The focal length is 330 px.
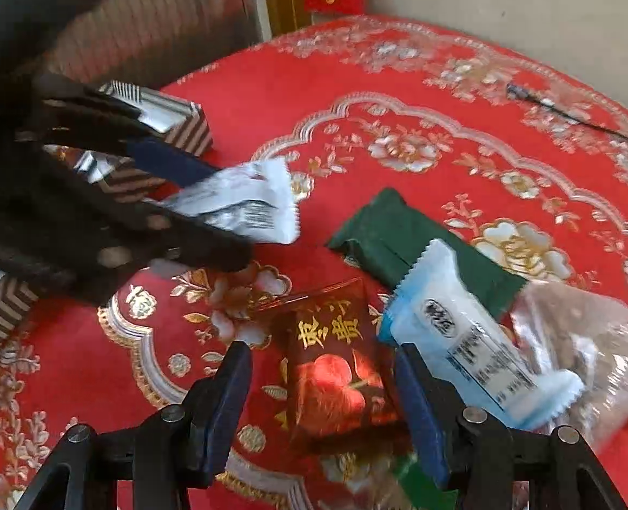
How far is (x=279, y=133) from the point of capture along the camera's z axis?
24.8cm

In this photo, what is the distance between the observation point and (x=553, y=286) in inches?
5.00

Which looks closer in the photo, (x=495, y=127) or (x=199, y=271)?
(x=199, y=271)

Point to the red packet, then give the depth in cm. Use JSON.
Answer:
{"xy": [336, 378], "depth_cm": 11.1}

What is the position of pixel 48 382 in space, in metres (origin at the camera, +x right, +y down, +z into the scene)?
(-0.158, 0.072, 0.140)

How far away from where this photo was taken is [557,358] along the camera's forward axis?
0.341ft

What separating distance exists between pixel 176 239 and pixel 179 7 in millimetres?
597

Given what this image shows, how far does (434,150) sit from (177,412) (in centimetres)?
22.1

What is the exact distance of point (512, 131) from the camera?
0.233 m

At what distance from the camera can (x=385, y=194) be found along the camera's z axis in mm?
184

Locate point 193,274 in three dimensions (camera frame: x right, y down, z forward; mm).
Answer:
(-66, 10, 174)

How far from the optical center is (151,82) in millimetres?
504

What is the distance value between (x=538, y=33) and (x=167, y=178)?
547 mm

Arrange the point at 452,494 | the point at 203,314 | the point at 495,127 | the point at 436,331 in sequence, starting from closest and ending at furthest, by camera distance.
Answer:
1. the point at 452,494
2. the point at 436,331
3. the point at 203,314
4. the point at 495,127

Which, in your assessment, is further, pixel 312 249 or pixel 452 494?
pixel 312 249

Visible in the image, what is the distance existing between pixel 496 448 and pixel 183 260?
11.7 cm

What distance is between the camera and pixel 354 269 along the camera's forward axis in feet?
0.544

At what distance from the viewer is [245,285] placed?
166mm
